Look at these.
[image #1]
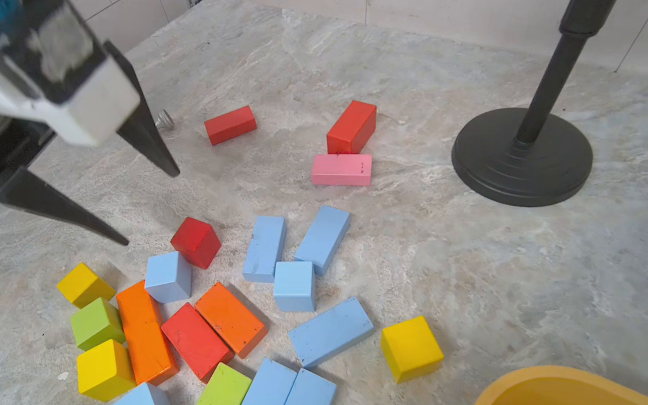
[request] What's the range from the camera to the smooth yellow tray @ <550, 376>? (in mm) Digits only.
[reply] 174
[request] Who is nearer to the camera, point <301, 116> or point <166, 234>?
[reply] point <166, 234>
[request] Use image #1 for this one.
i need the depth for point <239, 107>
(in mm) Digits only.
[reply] 481
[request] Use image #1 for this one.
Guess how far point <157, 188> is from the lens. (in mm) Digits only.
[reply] 394
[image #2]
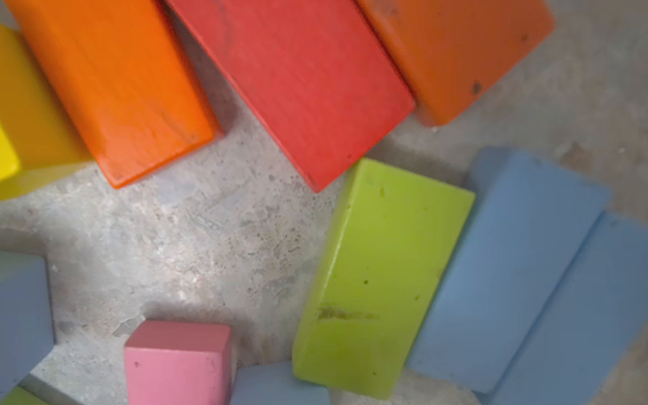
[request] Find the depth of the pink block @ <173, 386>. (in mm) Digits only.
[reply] 88
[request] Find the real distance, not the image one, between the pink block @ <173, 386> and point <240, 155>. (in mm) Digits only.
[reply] 65
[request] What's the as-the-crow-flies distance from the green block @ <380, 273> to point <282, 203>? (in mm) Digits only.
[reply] 33
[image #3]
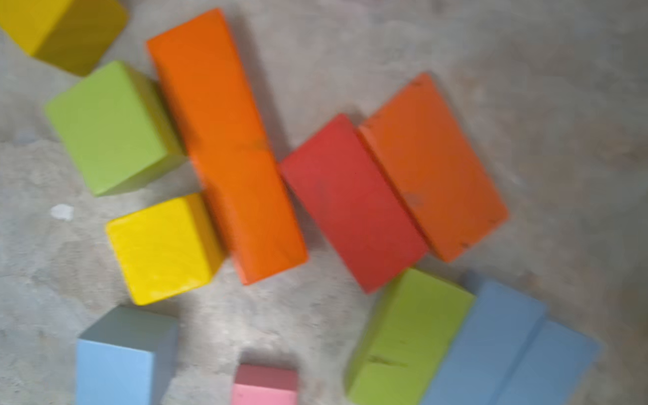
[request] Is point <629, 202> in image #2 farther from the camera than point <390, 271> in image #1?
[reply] No.
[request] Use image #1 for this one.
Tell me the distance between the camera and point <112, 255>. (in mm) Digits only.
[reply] 336
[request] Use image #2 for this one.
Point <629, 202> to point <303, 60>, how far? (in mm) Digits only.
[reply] 103
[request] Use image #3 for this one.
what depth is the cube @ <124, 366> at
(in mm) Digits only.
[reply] 113
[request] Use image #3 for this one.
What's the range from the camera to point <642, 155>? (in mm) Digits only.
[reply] 153
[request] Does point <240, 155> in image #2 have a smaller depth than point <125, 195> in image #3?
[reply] Yes.
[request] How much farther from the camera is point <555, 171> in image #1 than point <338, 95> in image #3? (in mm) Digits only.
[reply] 189
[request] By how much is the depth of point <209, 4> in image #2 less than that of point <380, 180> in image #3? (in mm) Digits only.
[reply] 55
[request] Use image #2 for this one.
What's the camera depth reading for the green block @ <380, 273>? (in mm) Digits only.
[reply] 89
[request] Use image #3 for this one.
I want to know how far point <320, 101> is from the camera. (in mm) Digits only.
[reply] 140
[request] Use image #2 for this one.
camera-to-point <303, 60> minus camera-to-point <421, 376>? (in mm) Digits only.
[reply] -34
